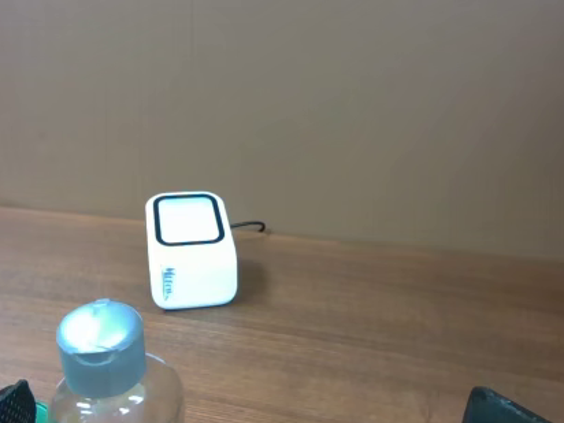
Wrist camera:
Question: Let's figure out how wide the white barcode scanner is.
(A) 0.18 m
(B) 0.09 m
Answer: (B)

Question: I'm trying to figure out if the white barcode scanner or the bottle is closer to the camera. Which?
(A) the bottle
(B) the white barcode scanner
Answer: (A)

